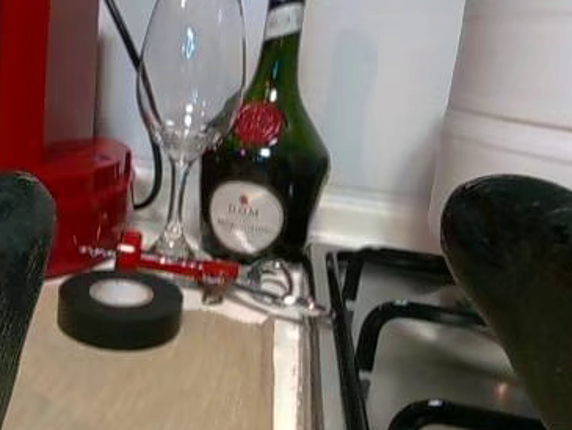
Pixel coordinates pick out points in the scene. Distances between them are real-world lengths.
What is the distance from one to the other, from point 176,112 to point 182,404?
0.224 meters

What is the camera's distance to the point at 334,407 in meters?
0.297

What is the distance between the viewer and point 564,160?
34.2 cm

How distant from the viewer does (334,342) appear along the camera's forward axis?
14.40 inches

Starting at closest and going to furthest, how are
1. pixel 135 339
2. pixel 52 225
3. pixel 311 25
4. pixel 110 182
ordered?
pixel 52 225 < pixel 135 339 < pixel 110 182 < pixel 311 25

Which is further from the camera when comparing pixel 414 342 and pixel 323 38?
pixel 323 38

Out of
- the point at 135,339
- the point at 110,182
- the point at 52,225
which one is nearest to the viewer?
the point at 52,225

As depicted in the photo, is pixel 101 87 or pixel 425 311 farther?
pixel 101 87

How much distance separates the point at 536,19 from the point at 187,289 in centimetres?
26.0

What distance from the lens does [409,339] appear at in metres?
0.374

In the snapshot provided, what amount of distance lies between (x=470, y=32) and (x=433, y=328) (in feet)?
0.583

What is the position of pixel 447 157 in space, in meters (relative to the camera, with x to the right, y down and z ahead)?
(0.100, -0.037, 0.415)

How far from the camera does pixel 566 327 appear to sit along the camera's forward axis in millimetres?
81

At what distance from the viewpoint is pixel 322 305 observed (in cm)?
41.4

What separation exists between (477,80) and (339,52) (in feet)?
0.633

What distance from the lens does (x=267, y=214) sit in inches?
18.31

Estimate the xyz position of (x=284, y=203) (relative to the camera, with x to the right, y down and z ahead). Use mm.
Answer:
(-2, -9, 467)

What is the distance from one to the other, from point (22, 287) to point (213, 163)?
15.14 inches

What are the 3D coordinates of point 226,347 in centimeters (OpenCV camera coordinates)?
(-3.3, 7.1, 35.2)

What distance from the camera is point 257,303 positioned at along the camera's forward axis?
414 mm

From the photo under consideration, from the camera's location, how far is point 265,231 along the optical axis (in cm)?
46.8

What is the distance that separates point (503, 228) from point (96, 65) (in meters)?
0.519

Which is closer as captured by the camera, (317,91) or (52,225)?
(52,225)
